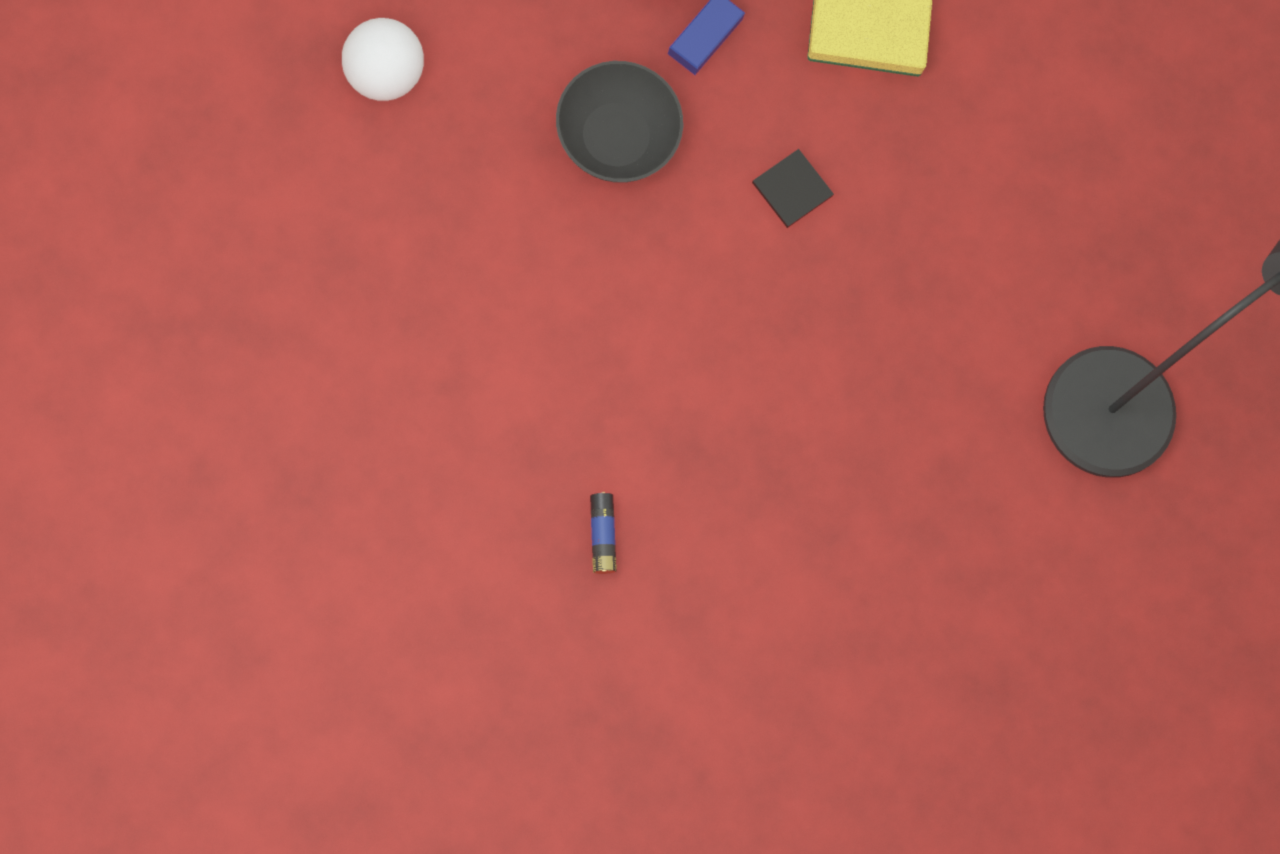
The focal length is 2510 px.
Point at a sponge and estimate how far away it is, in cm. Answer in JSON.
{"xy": [871, 34], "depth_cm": 235.2}
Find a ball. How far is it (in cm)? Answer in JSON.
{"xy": [382, 59], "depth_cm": 225.2}
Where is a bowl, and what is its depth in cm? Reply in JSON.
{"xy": [619, 121], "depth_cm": 233.2}
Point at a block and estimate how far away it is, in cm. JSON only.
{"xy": [705, 34], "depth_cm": 234.2}
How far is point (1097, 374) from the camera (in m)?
2.304
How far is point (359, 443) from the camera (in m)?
2.244
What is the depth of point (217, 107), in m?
2.303
